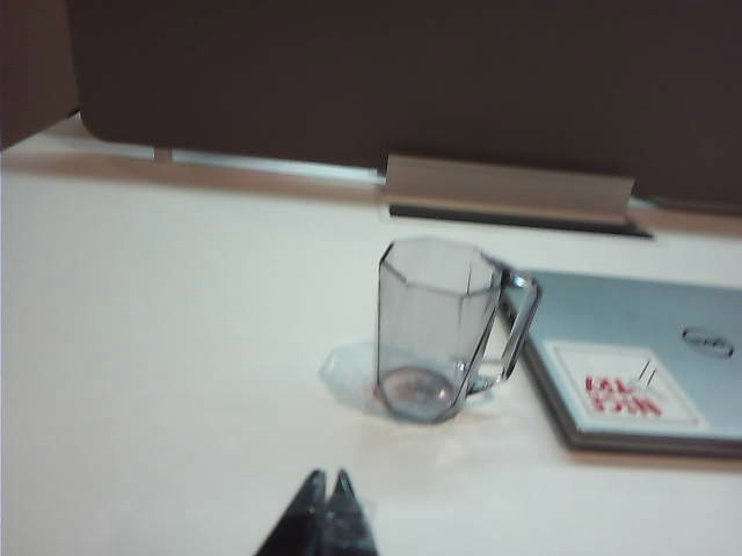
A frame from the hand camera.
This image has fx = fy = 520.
Is the laptop @ 634,361 found on the right side of the jaws from the camera's view? Answer in JSON. -> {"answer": true}
How far should the hand move laterally to line up with the cup @ 436,350? Report lengths in mm. Answer in JSON. Positive means right. -> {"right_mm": 41}
What's the along-axis gap between the gripper tips and the laptop @ 634,361? Report lengths in mm. Answer in JSON. -> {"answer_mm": 266}
How far forward is the cup @ 436,350, measured from the fingertips along where the gripper points? Report lengths in mm. Answer in JSON. -> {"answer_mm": 195}
